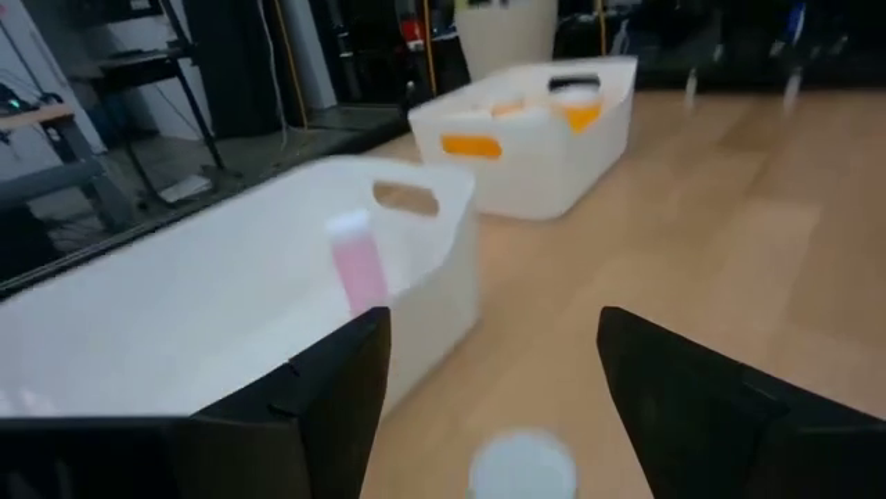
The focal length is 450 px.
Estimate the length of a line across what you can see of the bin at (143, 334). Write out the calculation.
True size ≈ 21.0 cm
Edges: (27, 290), (477, 282)
Size in pixels = √((477 − 27)² + (290 − 282)²) = 450 px
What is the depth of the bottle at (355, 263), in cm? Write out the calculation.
True size ≈ 2.4 cm
Edges: (337, 268), (380, 257)
Size in pixels = √((380 − 337)² + (268 − 257)²) = 44 px
Depth = focal length × true size ÷ size in pixels = 450 × 2.4 ÷ 44 = 24.5 cm
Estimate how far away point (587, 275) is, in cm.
27.4
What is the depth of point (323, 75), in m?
4.207
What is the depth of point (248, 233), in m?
0.272
